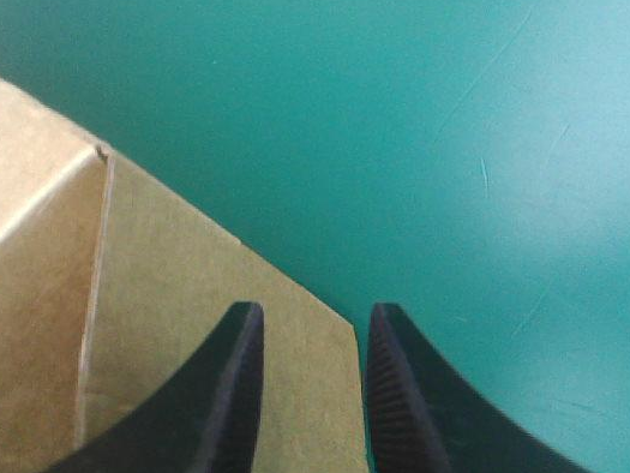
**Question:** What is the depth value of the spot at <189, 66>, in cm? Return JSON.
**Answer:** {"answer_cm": 32.7}

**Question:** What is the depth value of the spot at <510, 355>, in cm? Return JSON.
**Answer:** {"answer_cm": 24.6}

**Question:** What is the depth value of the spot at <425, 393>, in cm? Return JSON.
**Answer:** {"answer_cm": 8.7}

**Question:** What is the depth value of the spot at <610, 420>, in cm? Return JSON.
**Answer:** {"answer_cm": 23.0}

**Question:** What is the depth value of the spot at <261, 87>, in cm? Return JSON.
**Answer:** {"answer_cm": 30.5}

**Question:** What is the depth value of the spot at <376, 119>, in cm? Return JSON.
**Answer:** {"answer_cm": 27.5}

